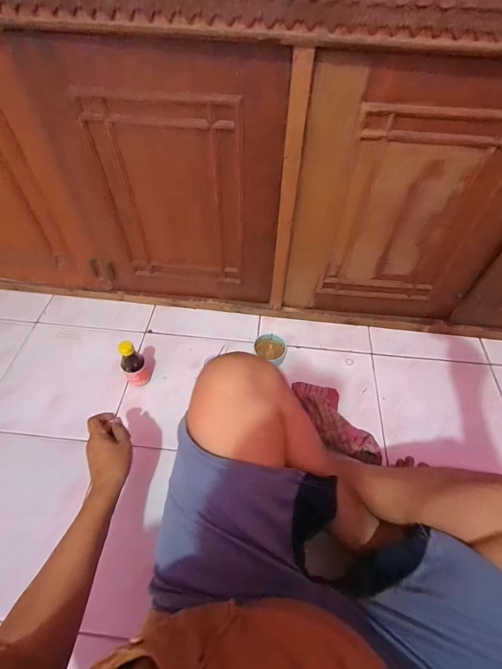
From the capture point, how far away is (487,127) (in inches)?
21.84

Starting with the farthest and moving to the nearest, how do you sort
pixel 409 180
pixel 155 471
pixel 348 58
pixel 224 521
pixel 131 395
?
pixel 131 395 → pixel 155 471 → pixel 409 180 → pixel 348 58 → pixel 224 521

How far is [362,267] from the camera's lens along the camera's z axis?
80.7 cm

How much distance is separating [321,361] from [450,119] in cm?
54.5

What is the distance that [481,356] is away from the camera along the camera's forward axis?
901 mm

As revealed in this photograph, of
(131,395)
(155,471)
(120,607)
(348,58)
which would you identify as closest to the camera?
(348,58)

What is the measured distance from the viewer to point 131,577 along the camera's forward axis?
599mm

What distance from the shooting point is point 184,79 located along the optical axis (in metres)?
0.547

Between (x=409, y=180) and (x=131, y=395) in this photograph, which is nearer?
(x=409, y=180)

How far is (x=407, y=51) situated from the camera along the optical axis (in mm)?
480

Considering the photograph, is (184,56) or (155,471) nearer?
(184,56)

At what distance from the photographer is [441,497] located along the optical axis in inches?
18.17

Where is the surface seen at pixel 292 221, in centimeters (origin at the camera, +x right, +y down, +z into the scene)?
(8.8, -24.1, 72.5)

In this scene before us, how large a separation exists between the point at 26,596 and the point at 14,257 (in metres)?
0.840

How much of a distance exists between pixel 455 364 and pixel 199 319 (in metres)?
0.695

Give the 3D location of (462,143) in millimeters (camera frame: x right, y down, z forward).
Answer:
(360, -325, 578)

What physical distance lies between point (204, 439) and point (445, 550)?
0.321 m

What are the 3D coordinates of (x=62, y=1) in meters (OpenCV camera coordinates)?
(-0.264, -0.468, 0.477)

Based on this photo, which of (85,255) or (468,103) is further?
(85,255)

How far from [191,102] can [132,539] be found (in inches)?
30.99

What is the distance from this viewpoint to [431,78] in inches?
19.85

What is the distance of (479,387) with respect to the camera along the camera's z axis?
2.739ft

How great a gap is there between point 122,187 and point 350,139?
465 millimetres
